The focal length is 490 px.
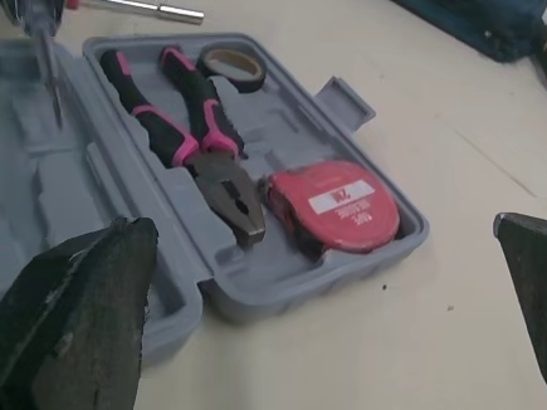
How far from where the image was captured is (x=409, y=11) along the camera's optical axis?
547mm

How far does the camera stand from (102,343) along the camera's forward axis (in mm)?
72

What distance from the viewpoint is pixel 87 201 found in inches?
8.27

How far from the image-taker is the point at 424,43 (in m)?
0.493

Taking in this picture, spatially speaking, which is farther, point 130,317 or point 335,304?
point 335,304

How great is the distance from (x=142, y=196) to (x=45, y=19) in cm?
8.5

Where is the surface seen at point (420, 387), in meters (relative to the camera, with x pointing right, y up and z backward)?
(0.062, -0.077, -0.212)

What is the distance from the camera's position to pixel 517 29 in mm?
500

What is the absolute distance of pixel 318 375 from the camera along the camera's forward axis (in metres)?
0.204

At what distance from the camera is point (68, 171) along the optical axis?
0.716 ft

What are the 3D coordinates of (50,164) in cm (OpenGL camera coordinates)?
(-9.6, 1.8, -21.8)

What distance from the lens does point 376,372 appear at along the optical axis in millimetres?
212

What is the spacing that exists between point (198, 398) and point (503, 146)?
313 mm

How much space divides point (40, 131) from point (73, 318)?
20.0cm

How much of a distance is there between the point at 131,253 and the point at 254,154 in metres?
0.186

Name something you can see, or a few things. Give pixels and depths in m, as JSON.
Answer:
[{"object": "tape measure", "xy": [332, 205], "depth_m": 0.242}, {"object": "tape roll", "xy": [232, 68], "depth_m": 0.329}]

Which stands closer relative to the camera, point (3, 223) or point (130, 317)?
point (130, 317)
